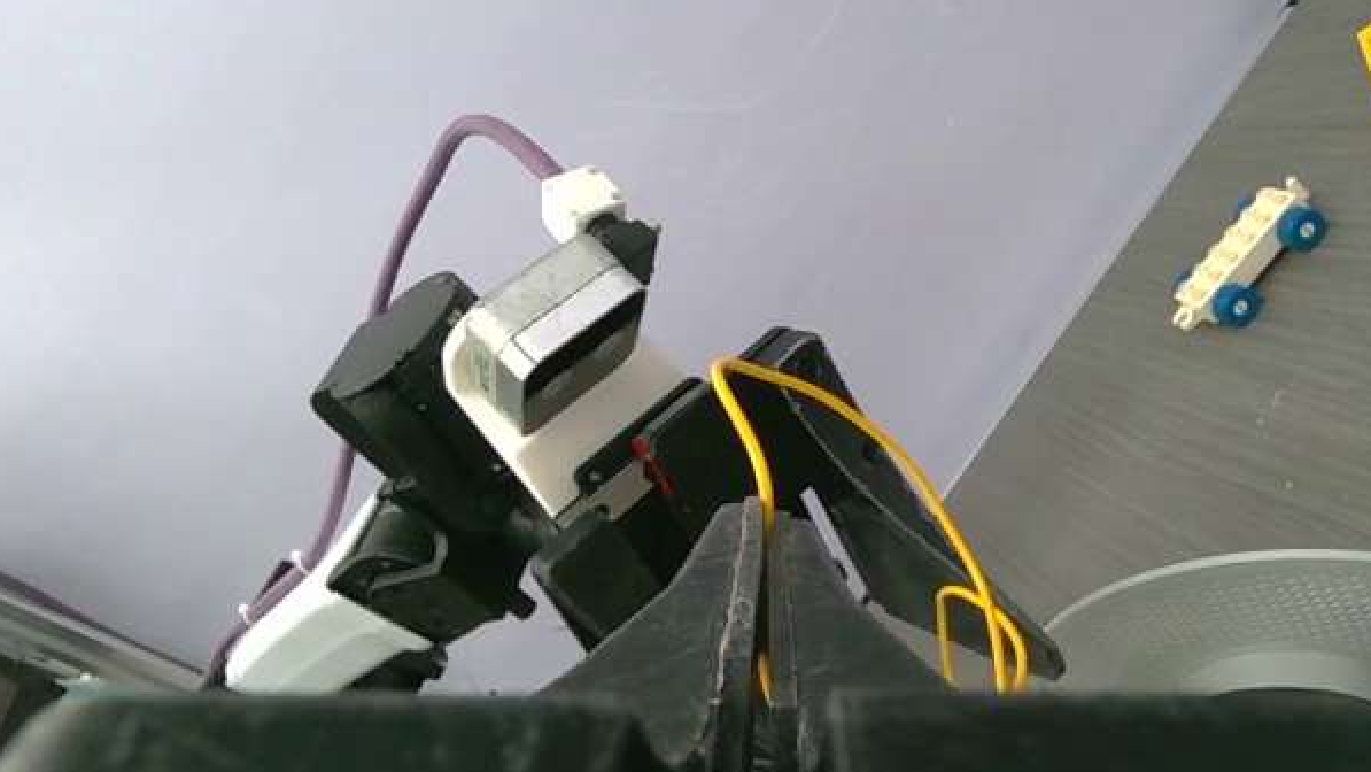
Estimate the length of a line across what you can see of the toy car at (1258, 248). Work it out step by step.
Physical size: about 11.4 cm
Opposite edges: (1188, 329), (1307, 192)
Apparent size = sqrt((1307 - 1188)^2 + (329 - 192)^2) = 181 px
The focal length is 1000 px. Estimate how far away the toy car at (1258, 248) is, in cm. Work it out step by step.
Depth = focal length * physical size / apparent size = 1000 * 11.4 / 181 = 63.0 cm
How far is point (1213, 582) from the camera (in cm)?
33.3
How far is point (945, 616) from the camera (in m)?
0.297
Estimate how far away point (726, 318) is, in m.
0.830
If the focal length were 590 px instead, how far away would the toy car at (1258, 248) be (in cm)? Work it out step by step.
Depth = focal length * physical size / apparent size = 590 * 11.4 / 181 = 37.2 cm
